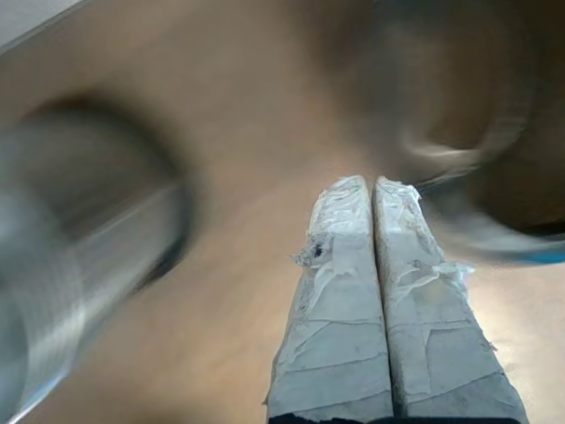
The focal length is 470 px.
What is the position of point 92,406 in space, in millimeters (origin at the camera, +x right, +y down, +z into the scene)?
(-242, 251, 626)

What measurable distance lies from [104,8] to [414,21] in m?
0.34

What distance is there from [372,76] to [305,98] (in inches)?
3.29

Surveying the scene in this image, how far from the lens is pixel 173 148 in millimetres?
569

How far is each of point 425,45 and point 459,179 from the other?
0.17 metres

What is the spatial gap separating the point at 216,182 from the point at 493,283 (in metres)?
0.40

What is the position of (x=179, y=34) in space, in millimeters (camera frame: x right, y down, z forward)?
(-113, -198, 543)

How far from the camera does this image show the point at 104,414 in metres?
0.63

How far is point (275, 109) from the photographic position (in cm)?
55.7

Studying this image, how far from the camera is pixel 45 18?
0.54m

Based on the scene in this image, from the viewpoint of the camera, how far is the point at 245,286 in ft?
1.96

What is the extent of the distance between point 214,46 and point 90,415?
48.7cm

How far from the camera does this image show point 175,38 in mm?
544

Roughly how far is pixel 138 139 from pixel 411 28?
1.118ft

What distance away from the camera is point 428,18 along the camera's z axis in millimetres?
537

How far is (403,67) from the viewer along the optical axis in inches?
21.53

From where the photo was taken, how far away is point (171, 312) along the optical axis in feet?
1.98

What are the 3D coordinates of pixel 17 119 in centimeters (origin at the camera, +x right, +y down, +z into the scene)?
(-29.8, -10.4, 56.5)
